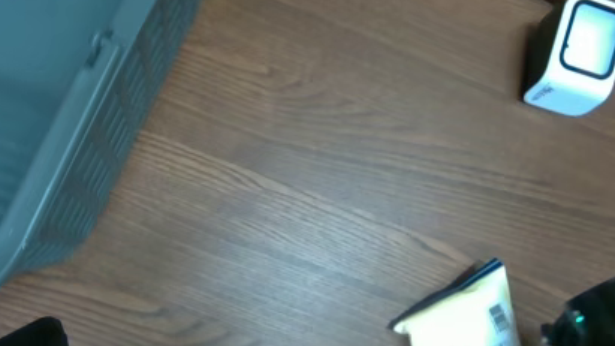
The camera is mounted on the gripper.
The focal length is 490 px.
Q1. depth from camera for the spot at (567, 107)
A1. The spot at (567, 107) sits about 60.0 cm away.

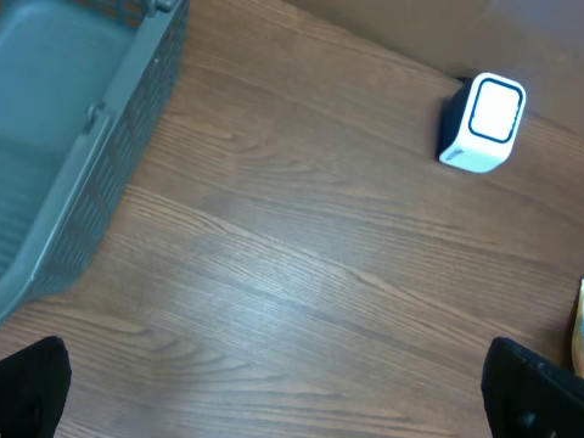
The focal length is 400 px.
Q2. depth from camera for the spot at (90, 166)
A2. The spot at (90, 166) sits about 22.9 cm away.

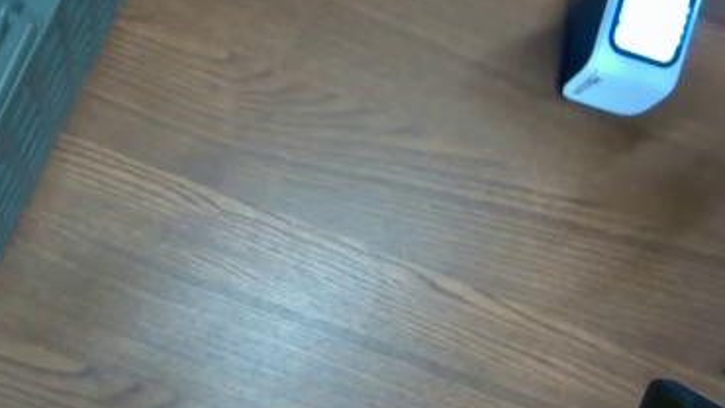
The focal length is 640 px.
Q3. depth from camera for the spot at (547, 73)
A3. The spot at (547, 73) sits about 64.7 cm away.

